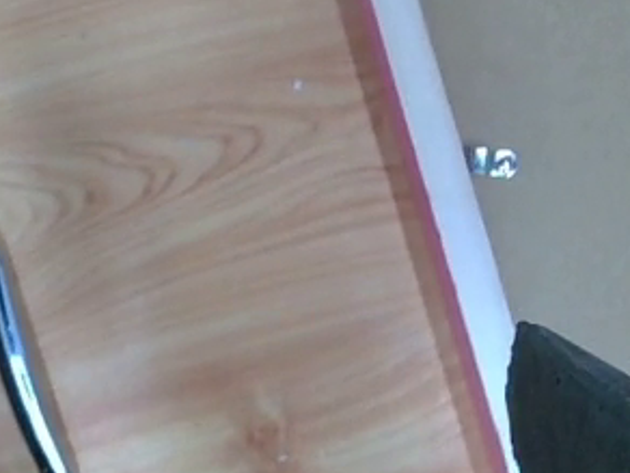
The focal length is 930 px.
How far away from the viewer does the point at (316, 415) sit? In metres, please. 0.304m
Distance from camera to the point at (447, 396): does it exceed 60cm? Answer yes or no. No
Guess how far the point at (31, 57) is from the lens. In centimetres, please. 28.7cm
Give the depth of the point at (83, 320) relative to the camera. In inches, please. 11.5in
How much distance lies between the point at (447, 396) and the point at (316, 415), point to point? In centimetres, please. 4.4cm
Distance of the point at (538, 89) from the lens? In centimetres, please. 30.8cm
